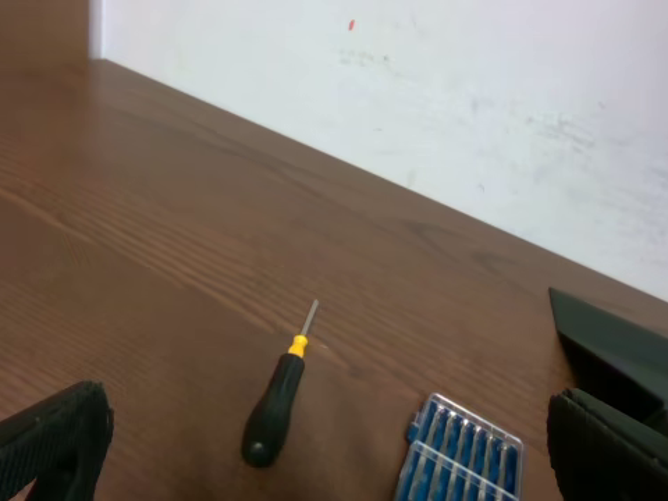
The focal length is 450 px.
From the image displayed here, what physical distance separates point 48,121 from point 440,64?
0.45 meters

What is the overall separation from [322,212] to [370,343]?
0.19 metres

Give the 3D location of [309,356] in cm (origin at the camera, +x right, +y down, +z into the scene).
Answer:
(-1.8, 7.7, 32.8)

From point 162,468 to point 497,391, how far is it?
249 mm

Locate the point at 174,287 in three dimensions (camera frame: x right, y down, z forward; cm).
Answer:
(-12.2, 2.8, 34.5)

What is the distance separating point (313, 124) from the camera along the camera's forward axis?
0.61 metres

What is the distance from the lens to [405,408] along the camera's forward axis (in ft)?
1.03

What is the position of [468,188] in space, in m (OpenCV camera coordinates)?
(0.173, -0.080, 0.583)

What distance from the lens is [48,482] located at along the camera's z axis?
0.266ft

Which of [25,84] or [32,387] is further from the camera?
[25,84]

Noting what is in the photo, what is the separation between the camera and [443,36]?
0.51 metres

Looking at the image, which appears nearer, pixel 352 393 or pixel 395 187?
pixel 352 393

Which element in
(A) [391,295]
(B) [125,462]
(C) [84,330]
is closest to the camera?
(B) [125,462]

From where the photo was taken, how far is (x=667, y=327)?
516 millimetres

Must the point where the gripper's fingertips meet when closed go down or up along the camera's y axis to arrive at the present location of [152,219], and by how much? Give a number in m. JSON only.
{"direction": "up", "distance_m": 0.062}

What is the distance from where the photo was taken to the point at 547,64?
491 mm

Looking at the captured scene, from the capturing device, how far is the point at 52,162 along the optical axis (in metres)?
0.43

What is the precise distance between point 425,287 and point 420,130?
0.23 metres

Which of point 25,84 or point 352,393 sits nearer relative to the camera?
point 352,393

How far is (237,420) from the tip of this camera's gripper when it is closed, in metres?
0.20

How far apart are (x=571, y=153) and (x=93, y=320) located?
516 mm

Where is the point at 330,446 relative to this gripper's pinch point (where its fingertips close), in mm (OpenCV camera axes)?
(-1, 86, 181)

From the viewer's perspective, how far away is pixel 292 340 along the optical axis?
0.34m

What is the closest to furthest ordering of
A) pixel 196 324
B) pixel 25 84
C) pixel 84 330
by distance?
pixel 84 330, pixel 196 324, pixel 25 84

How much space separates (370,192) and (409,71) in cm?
15.2

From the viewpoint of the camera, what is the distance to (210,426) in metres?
0.26

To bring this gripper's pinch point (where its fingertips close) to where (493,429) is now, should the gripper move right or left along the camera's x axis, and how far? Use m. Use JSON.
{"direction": "right", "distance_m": 0.110}
